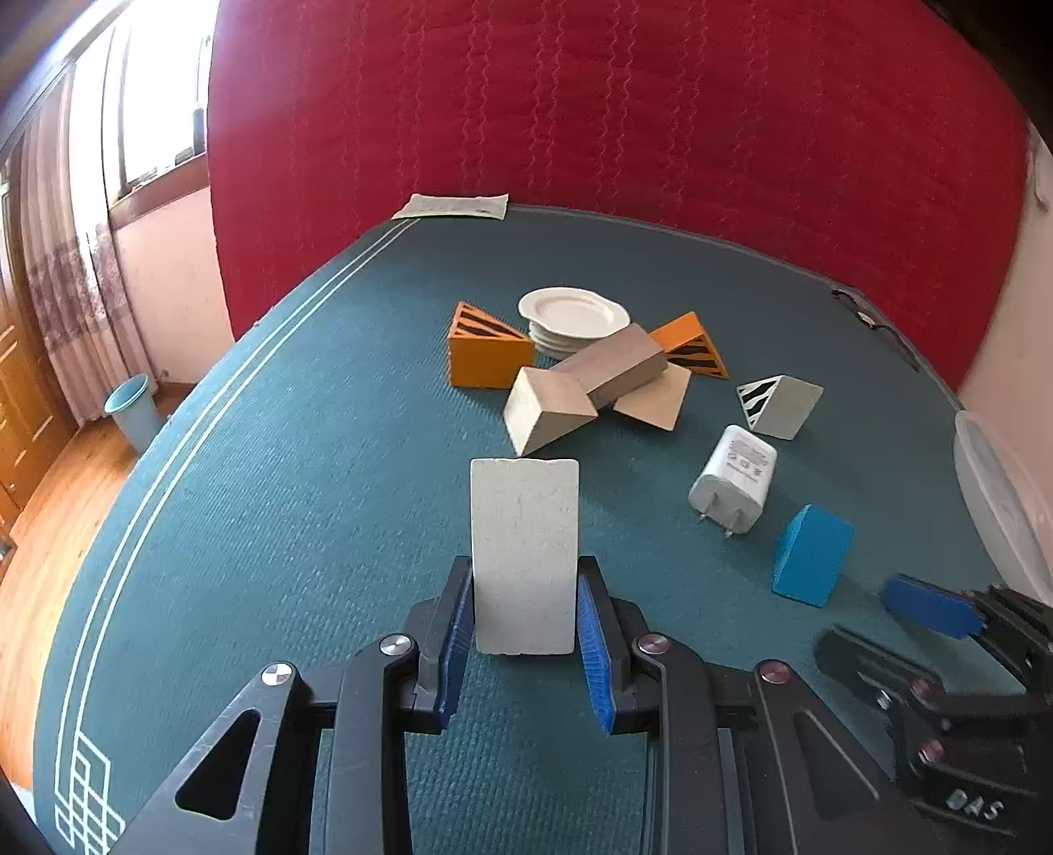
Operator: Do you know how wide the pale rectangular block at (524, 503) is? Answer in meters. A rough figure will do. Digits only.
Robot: 0.03
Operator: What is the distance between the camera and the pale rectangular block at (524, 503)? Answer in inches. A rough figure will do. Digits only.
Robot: 4
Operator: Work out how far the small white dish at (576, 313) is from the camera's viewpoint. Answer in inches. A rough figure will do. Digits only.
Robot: 9
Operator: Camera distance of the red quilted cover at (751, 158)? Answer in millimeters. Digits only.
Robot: 411
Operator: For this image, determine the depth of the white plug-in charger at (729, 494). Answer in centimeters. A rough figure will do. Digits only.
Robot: 15
